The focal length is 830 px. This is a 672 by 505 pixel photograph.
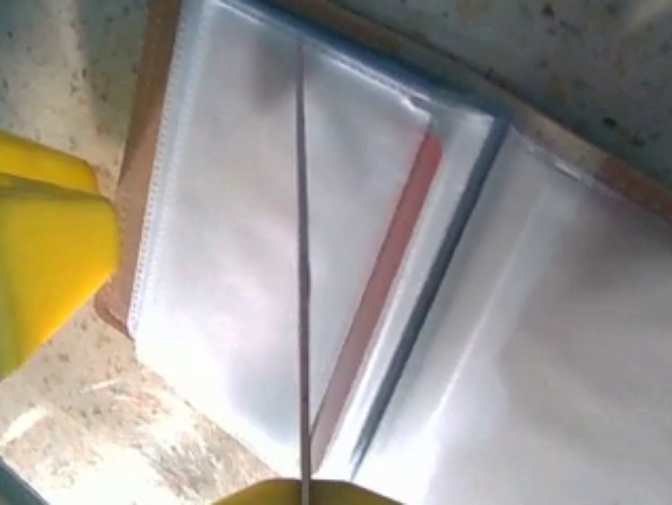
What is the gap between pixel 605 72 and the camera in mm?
132

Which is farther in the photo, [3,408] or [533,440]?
[3,408]

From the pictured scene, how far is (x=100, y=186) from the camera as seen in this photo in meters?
0.216

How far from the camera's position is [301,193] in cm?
15.3

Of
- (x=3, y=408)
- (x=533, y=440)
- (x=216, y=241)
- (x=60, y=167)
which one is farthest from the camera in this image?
(x=3, y=408)

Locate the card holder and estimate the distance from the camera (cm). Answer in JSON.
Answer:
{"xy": [632, 402], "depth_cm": 13.5}

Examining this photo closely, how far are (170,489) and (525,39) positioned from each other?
16.7 cm

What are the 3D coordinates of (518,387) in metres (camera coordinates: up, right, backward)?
(-0.023, 0.032, -0.146)

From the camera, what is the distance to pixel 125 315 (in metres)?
0.219

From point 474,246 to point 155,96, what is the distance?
0.278ft

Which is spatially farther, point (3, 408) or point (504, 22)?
point (3, 408)

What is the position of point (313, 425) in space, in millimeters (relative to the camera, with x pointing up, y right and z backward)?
(-36, -5, -177)

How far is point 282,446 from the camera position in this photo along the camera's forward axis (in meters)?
0.186

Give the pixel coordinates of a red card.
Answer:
(305, 275)

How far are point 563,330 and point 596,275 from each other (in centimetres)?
1.2

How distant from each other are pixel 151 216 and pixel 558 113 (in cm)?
10.0

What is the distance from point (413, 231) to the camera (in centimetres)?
14.5

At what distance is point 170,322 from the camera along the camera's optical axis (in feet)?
0.639

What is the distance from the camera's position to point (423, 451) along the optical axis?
163 mm
